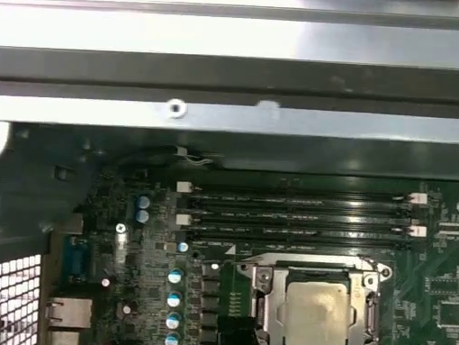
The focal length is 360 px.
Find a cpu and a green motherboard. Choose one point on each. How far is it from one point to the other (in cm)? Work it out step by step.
Cpu: pixel (317, 310), depth ≈ 22.6 cm
Green motherboard: pixel (451, 280), depth ≈ 23.6 cm
Difference across the image ≈ 9.4 cm
Depth difference = 23.6 - 22.6 = 1.0 cm
Straight-line distance = sqrt(difference across the image^2 + depth difference^2) = sqrt(9.4^2 + 1.0^2) = 9.5 cm
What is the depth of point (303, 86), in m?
0.088
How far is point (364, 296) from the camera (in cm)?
22.8
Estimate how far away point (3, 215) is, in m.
0.125
